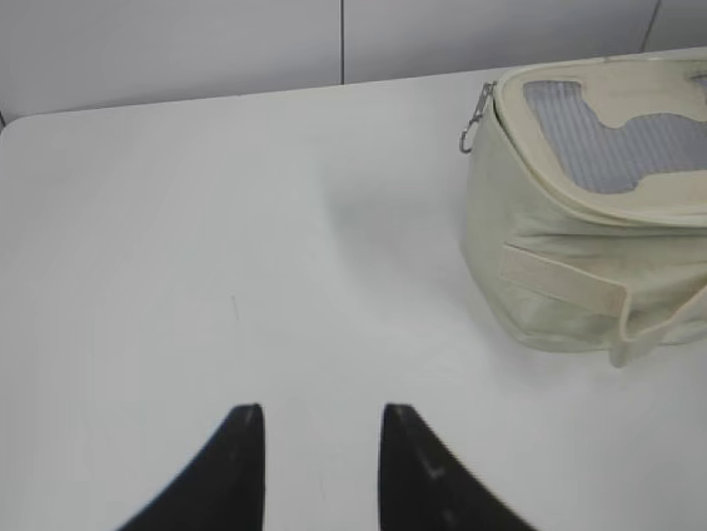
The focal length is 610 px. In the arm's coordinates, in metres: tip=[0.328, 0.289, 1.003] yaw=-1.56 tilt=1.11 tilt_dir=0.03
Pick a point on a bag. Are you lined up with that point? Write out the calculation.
Bag: pixel (581, 262)
Where the gripper would land if it went straight down: below the picture
Error right in the picture ≈ 0.152 m
Error up in the picture ≈ 0.201 m
Picture right, in the arm's axes = (cos(yaw), sin(yaw)) = (cos(-1.56), sin(-1.56)) = (0.011, -1.000)
Picture up, in the arm's axes = (-sin(yaw), cos(yaw)) = (1.000, 0.011)
Move = error right × picture right + error up × picture up = 0.152 × (0.011, -1.000) + 0.201 × (1.000, 0.011) = (0.203, -0.150) m
Goal = tip + move = (0.328, 0.289) + (0.203, -0.150) = (0.531, 0.139) m
Length of the move = √(0.203² + (-0.150)²) = 0.252 m
Lined up (within 0.02 m)? 0.252 ≥ 0.02, so no
